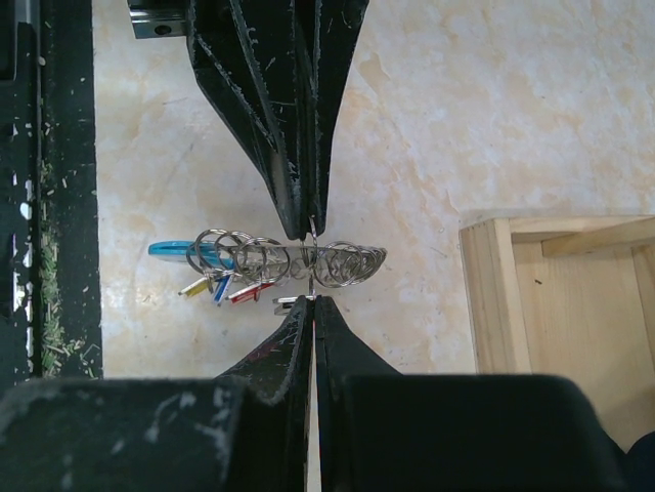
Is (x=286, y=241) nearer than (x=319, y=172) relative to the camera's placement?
No

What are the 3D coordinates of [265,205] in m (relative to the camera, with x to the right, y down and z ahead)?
(-0.051, -0.036, 0.334)

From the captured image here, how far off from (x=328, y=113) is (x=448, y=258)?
0.277 m

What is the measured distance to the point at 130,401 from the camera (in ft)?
0.107

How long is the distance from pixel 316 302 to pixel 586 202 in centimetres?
43.1

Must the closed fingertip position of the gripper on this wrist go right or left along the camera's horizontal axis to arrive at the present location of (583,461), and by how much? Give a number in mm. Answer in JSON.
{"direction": "right", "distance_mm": 23}

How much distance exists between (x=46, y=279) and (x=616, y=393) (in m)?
0.529

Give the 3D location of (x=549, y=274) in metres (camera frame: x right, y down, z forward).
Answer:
(0.225, 0.025, 0.404)

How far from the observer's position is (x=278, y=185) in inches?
5.76

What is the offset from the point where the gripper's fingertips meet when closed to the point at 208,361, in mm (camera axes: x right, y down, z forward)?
(-86, 64, 152)

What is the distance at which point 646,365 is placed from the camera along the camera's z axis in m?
0.422

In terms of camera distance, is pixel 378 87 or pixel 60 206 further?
pixel 378 87

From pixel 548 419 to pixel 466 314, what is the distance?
362mm

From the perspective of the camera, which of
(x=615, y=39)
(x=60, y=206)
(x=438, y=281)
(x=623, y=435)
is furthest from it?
(x=615, y=39)

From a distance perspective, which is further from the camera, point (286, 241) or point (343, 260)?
point (286, 241)

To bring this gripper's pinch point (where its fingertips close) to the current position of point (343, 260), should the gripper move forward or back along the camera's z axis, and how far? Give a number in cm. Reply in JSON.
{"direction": "forward", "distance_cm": 2.9}

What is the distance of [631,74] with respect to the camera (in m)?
0.504

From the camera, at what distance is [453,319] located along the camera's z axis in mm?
369

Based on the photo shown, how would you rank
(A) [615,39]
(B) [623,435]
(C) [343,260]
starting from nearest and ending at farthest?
(C) [343,260] → (B) [623,435] → (A) [615,39]

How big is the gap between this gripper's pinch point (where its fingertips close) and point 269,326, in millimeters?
179

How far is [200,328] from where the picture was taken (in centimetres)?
30.3

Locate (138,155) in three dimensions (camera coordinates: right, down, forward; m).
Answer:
(-0.147, -0.073, 0.311)

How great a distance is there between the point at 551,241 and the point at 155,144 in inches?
14.70

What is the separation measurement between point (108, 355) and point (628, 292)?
1.664 feet

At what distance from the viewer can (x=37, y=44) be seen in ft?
1.027

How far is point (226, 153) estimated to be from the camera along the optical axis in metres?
0.331

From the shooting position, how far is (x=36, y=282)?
0.926 feet
